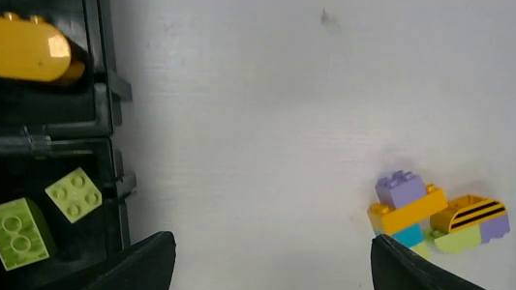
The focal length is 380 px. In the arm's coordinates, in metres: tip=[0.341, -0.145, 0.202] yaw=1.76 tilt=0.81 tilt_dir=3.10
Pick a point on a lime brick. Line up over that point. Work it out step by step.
Lime brick: at (15, 223)
Spot straight below the gripper: (227, 197)
Error right in the picture ≈ -0.158 m
Error up in the picture ≈ -0.016 m
Picture right, in the arm's axes = (cos(yaw), sin(yaw)) = (cos(1.76), sin(1.76)) = (-0.188, 0.982)
Picture up, in the arm's axes = (-sin(yaw), cos(yaw)) = (-0.982, -0.188)
Move = error right · picture right + error up · picture up = -0.158 · (-0.188, 0.982) + (-0.016) · (-0.982, -0.188) = (0.045, -0.152) m
Goal = tip + move = (0.341, -0.145) + (0.045, -0.152) = (0.386, -0.297) m
Distance to move = √(0.045² + (-0.152)²) = 0.159 m
Lined up before moving (within 0.02 m)? 0.159 ≥ 0.02, so no
